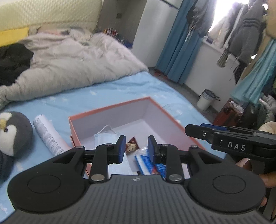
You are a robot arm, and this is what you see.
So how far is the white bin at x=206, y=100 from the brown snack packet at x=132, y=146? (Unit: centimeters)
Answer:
around 182.4 centimeters
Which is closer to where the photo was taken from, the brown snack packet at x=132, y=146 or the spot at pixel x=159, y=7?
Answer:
the brown snack packet at x=132, y=146
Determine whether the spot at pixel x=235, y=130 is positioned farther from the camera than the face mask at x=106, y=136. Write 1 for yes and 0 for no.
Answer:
0
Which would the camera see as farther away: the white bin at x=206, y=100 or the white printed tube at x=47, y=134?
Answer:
the white bin
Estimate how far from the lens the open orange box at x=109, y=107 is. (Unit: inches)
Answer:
around 15.9 inches
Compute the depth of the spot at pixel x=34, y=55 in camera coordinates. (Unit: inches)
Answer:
around 22.1 inches
